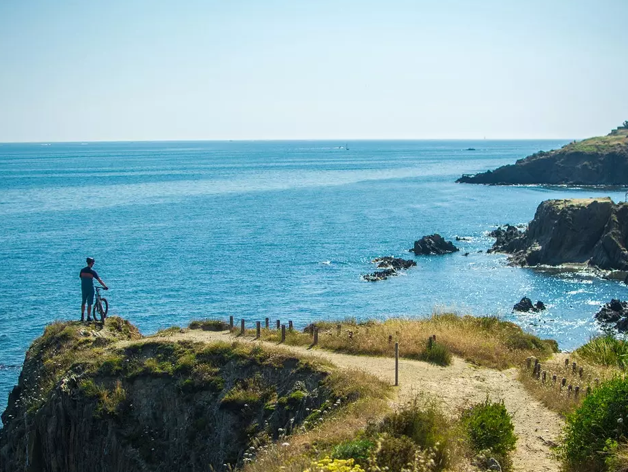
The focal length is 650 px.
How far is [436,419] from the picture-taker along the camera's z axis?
1352cm

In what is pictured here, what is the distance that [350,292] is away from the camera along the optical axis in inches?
2278

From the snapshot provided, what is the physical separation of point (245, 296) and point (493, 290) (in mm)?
22872

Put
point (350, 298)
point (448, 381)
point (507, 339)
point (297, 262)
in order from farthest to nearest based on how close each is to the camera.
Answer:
point (297, 262)
point (350, 298)
point (507, 339)
point (448, 381)

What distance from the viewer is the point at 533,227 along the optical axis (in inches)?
3001

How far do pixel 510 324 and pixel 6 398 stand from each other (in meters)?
28.1

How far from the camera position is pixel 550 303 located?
54.9 metres

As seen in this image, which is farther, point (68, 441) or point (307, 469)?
point (68, 441)

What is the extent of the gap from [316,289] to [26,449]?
125ft

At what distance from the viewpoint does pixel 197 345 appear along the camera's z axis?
23458mm

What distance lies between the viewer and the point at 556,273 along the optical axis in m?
66.7

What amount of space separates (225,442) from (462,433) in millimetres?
8460

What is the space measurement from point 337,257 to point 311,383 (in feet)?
178

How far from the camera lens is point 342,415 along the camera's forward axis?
16054 millimetres

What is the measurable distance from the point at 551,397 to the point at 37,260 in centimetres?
6452

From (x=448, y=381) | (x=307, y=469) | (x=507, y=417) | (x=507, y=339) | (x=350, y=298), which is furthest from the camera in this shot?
(x=350, y=298)

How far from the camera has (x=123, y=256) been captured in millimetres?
73310

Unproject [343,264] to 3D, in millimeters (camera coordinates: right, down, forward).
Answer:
(3226, 3124, 69916)

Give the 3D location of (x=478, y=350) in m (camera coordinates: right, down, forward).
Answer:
(5.75, 4.00, 22.62)

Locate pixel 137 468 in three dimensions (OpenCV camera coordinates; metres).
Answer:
(-5.60, 7.36, 20.59)

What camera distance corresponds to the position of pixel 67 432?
21.8 metres

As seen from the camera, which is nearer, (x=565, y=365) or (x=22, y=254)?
(x=565, y=365)

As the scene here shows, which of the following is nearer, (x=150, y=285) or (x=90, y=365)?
(x=90, y=365)
